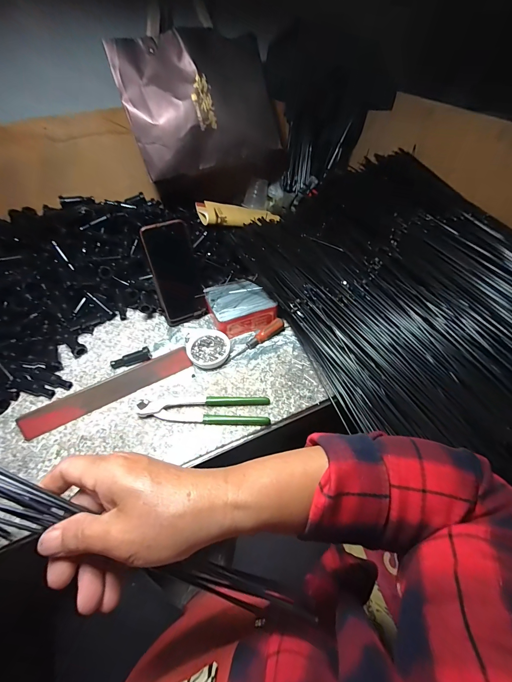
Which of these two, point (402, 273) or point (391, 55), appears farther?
point (391, 55)

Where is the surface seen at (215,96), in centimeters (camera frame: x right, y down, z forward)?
(-7.6, -45.6, 55.2)

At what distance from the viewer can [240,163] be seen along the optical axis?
627mm

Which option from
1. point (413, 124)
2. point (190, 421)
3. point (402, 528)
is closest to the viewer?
point (402, 528)

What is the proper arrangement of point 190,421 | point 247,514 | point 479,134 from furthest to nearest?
1. point 479,134
2. point 190,421
3. point 247,514

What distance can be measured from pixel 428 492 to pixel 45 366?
576 millimetres

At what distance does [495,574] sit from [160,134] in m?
0.730

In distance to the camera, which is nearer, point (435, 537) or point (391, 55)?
point (435, 537)

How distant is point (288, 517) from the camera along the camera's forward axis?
19.5cm

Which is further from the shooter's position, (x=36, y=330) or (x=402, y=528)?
(x=36, y=330)

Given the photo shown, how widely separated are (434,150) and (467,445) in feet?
1.893

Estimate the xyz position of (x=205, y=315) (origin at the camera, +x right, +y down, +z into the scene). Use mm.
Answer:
(-102, -51, 600)

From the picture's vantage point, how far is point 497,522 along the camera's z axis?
198 mm

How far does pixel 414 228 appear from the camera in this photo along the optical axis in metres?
0.495

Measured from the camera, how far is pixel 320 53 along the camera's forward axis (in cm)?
73.0

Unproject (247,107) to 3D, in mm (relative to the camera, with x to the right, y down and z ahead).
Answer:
(-17, -454, 576)

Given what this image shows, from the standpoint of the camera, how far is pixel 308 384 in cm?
49.1

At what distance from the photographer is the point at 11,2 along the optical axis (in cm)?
59.0

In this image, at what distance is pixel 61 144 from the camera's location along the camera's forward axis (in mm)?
591

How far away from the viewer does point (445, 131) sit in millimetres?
575

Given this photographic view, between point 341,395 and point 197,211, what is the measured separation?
20.78 inches

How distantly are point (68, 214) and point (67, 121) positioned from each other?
0.173m

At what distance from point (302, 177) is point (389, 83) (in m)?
0.354
